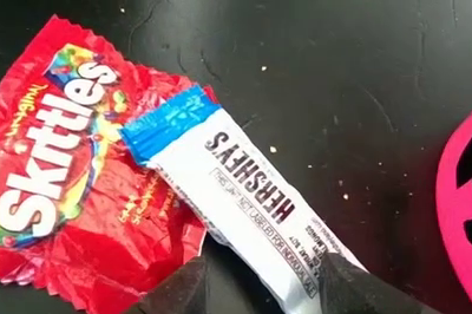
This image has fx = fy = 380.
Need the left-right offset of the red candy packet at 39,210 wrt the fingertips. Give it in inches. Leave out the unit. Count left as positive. +2.3
